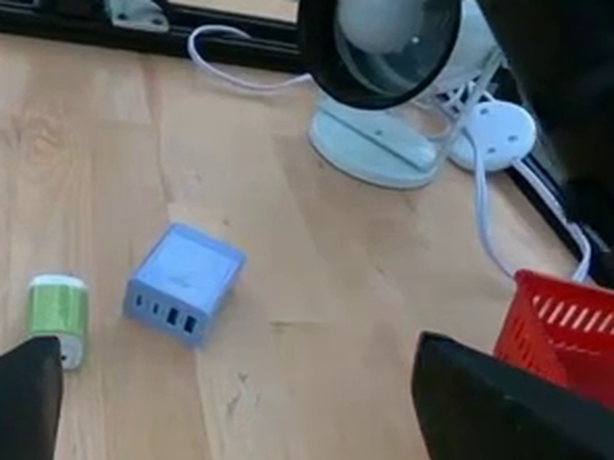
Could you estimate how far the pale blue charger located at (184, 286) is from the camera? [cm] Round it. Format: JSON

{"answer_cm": 32}

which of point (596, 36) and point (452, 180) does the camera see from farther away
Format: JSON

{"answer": "point (452, 180)"}

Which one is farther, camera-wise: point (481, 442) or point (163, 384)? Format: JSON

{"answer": "point (163, 384)"}

